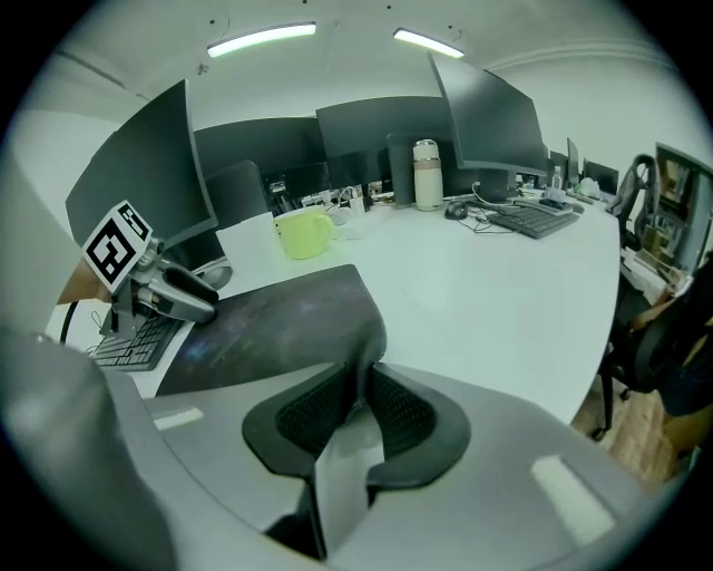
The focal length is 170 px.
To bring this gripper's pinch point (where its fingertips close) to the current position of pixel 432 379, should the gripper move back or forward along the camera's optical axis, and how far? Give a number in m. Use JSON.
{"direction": "back", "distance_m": 0.030}

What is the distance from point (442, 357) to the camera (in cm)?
11.1

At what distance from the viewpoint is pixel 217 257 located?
0.454 m

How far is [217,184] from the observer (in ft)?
1.102

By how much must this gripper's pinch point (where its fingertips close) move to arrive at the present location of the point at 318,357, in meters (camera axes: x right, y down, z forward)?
(-0.025, 0.008, 0.021)

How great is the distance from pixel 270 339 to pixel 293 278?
0.123 meters

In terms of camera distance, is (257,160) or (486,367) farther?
(257,160)

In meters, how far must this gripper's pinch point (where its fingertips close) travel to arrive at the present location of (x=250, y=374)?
0.098

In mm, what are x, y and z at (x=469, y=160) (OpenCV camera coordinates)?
(252, -277, 287)

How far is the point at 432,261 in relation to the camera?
0.227 m

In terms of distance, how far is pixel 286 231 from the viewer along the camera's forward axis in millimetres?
286

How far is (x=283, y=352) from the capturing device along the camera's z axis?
13.4 cm

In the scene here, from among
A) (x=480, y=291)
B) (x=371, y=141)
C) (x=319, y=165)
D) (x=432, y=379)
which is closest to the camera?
(x=432, y=379)

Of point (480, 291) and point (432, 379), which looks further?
point (480, 291)

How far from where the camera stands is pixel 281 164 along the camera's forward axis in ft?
1.898

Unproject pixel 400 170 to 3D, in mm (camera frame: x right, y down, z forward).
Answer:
(136, -361, 472)

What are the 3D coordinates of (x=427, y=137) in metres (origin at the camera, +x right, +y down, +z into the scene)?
(0.228, -0.479, 0.429)

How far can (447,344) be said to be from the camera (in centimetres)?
11.9

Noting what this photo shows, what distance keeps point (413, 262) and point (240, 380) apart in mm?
247

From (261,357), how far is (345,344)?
7.9cm

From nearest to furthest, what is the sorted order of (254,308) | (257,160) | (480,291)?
1. (480,291)
2. (254,308)
3. (257,160)

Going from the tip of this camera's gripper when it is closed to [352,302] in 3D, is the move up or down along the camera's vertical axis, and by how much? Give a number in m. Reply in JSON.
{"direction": "up", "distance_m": 0.032}

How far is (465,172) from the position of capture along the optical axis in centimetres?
52.9

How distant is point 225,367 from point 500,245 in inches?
15.93

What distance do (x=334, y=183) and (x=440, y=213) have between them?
18.52 inches

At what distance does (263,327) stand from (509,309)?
0.253m

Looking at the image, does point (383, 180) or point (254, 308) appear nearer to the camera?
point (254, 308)
